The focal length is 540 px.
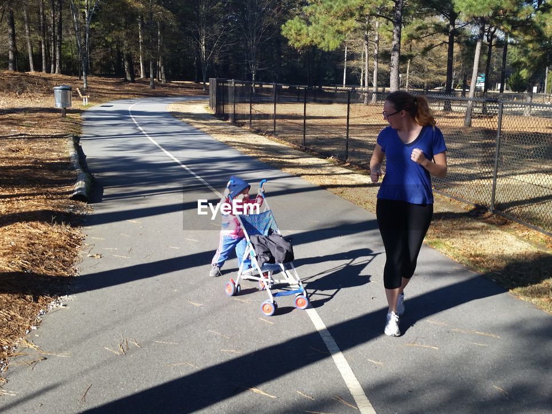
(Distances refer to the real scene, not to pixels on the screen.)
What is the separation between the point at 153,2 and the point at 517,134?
141 feet

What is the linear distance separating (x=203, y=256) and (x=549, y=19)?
923 inches

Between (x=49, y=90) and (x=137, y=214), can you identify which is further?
(x=49, y=90)

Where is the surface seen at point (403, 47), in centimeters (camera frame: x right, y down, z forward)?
(966, -1209, 4099)

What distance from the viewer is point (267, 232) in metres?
5.55

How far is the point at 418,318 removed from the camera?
4.86 metres

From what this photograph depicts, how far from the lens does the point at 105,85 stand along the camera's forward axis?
51.1 metres

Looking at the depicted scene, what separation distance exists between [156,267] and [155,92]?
1877 inches

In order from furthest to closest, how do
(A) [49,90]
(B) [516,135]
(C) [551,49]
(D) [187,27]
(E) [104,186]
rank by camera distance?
1. (D) [187,27]
2. (A) [49,90]
3. (C) [551,49]
4. (B) [516,135]
5. (E) [104,186]

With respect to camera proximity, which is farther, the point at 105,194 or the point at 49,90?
the point at 49,90

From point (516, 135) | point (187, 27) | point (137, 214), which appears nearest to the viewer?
point (137, 214)

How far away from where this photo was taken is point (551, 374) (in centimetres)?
390

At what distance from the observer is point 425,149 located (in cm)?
427

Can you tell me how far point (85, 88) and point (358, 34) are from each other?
26408mm

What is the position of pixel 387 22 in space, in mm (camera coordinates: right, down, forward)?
(6689, -11046, 32366)

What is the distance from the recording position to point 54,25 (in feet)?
168

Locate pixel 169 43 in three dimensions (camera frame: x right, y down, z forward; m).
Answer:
(-11.01, -16.85, 56.72)

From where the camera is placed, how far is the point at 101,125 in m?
22.3

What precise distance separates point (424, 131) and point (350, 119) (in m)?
15.3

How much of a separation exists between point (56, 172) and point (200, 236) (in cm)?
539

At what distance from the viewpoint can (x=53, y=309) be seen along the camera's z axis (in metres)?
4.95

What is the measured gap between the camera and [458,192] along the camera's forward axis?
1038cm

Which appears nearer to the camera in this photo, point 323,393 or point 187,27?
point 323,393
